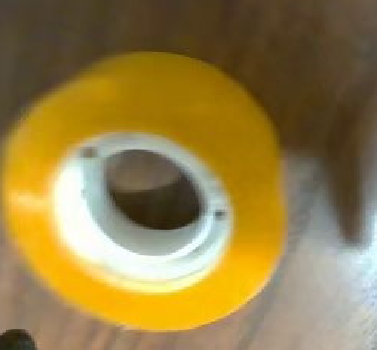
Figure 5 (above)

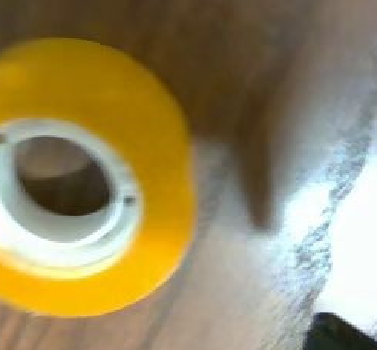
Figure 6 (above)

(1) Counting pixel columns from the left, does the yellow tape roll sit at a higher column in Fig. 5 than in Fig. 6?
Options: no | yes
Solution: yes
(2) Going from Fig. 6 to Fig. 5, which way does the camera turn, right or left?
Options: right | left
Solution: left
